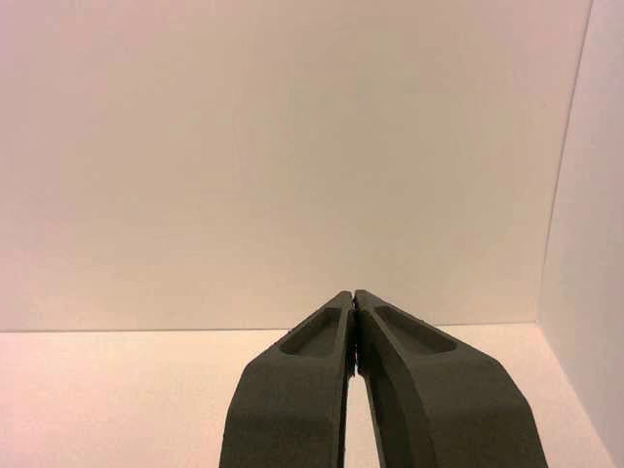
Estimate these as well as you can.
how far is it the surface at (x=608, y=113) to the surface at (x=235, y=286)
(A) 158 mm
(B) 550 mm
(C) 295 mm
(B)

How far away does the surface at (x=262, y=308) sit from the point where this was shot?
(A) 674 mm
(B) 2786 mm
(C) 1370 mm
(A)

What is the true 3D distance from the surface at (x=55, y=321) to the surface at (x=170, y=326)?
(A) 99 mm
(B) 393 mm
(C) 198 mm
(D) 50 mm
(C)

